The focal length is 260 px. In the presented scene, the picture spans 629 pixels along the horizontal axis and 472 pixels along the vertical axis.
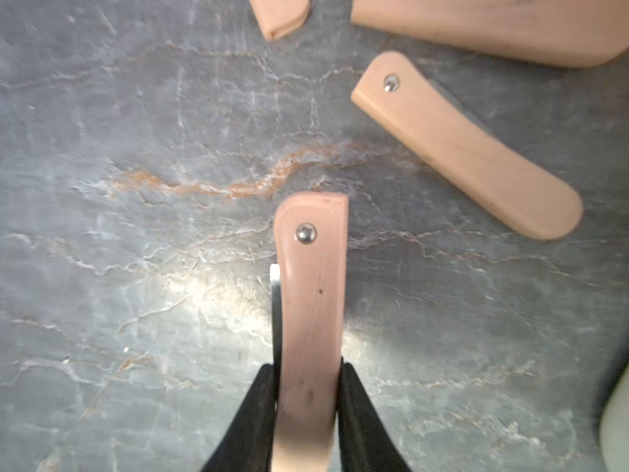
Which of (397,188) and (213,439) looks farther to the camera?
(213,439)

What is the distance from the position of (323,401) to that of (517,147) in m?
0.12

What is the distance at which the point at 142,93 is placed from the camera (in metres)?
0.11

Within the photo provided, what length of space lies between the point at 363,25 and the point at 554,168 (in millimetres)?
94

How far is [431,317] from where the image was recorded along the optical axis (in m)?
0.12

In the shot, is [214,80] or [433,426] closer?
[214,80]

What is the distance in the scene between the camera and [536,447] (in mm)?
137

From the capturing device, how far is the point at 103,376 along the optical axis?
0.429 feet

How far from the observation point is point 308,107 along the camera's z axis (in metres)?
0.11

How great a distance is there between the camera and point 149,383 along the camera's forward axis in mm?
131

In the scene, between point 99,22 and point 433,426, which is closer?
point 99,22

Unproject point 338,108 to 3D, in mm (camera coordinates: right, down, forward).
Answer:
(10, -48, 108)

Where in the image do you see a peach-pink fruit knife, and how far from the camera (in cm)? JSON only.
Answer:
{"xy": [309, 294], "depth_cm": 8.1}

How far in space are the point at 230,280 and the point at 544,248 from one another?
5.42 inches

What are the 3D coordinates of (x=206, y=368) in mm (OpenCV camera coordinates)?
(-54, 61, 129)

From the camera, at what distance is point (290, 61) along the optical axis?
0.10m

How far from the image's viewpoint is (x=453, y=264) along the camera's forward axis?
120 mm

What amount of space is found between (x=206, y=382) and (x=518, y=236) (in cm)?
15.7
